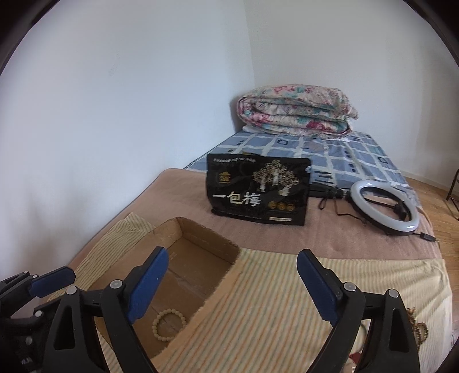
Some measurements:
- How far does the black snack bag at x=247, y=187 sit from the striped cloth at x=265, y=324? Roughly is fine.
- From the striped cloth at x=265, y=324 to the black snack bag at x=247, y=187 it is 280 mm.
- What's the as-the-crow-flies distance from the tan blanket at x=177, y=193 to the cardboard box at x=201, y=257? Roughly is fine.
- Going straight from the tan blanket at x=177, y=193 to the cardboard box at x=201, y=257 covers 273 mm.
